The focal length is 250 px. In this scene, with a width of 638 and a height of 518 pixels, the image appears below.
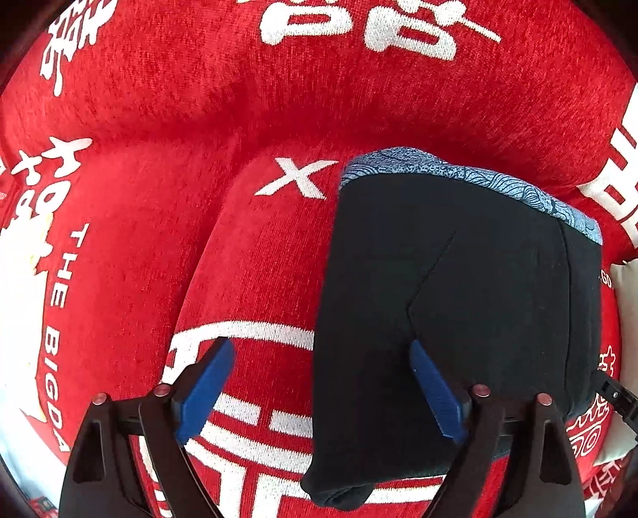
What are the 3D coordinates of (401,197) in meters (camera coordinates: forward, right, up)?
(0.137, 0.048, 0.043)

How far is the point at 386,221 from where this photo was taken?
134 millimetres

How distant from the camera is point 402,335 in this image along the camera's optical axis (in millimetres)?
114

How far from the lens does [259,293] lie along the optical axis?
168mm

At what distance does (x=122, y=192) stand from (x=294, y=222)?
0.663 feet

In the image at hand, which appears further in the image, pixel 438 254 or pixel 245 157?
pixel 245 157

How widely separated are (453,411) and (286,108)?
0.24m

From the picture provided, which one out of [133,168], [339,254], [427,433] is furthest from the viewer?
[133,168]

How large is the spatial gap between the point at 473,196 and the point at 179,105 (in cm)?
26.5

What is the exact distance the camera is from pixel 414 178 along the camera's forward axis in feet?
0.46

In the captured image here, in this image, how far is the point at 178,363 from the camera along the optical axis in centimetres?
15.8

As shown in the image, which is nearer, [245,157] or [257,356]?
[257,356]

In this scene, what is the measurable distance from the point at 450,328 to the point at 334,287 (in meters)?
0.07

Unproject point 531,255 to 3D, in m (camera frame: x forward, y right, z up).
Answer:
(0.118, 0.139, 0.010)

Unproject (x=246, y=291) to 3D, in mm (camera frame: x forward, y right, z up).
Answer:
(171, -53, -15)

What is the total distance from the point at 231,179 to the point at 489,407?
0.26 metres

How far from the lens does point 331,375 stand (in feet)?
0.37

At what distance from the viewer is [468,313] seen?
4.44 inches

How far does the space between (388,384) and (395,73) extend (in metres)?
0.21

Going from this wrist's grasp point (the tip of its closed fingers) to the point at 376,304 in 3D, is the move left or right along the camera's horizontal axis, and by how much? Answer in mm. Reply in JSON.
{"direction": "right", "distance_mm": 28}

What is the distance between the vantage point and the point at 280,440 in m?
0.13

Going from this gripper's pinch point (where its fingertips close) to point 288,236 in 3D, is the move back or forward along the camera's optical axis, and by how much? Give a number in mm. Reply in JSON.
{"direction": "forward", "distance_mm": 54}

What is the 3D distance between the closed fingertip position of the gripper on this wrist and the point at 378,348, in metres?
0.03

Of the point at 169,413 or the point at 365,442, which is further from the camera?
the point at 365,442

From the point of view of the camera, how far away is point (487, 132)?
15.9 cm

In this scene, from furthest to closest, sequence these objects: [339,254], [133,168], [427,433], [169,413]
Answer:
[133,168] > [339,254] > [427,433] > [169,413]

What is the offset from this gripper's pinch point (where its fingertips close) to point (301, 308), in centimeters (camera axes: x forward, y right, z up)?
(3.1, -1.3, 0.9)
